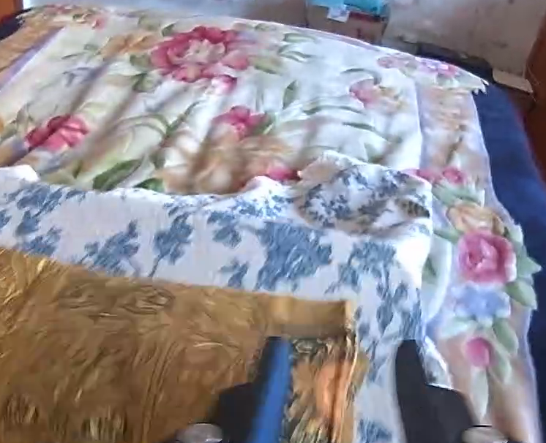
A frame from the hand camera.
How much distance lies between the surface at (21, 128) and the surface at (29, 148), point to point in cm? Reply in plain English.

About 7.8 centimeters.

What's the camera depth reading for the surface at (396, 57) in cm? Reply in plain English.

Depth: 118.4 centimeters.

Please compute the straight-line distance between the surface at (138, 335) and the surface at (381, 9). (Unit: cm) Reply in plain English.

Estimated: 172.9 centimeters.

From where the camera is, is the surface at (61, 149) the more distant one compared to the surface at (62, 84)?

nope

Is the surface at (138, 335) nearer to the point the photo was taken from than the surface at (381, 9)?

yep

